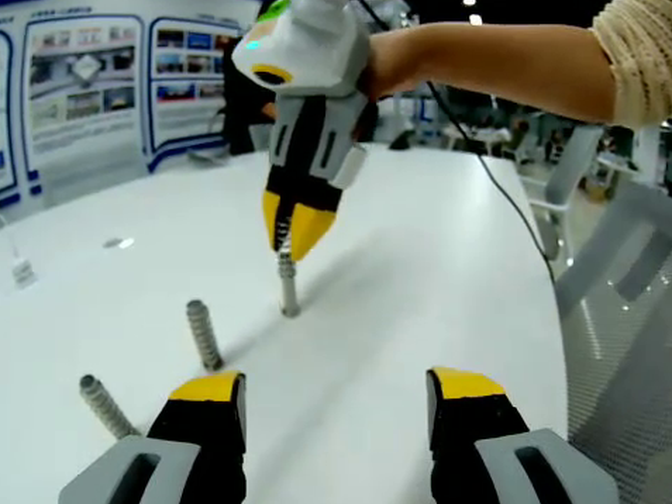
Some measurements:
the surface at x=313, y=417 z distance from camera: 6.5 inches
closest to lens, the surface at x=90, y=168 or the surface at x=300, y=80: the surface at x=300, y=80
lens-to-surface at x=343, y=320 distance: 10.1 inches
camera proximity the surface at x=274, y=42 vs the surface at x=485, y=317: the surface at x=274, y=42
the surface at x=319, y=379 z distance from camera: 7.7 inches
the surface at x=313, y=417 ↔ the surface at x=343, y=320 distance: 4.0 inches
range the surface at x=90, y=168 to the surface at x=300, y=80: 40.3 inches
